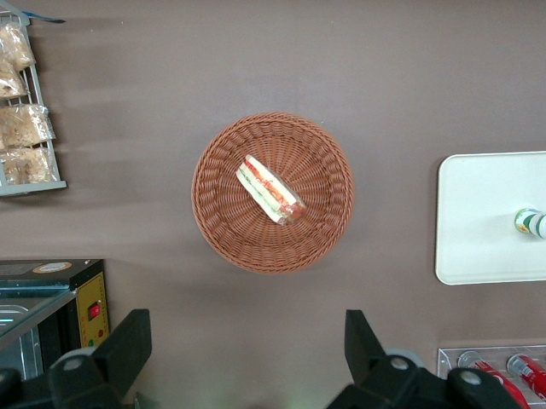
the point at <40, 373> depth from viewpoint: 22 in
3D distance between the point at <78, 175> and the gum bottle at <531, 222>: 33 in
the point at <516, 311> ↔ the point at <241, 75> distance: 28 in
3D dist the point at <40, 373> to the point at <428, 365>: 30 in
Distance (the point at <516, 303>, the point at <90, 128>): 35 in
the gum bottle at <531, 222> camera depth: 23 in
depth to the point at <516, 311>: 26 in
distance camera to the point at <241, 75>: 23 in
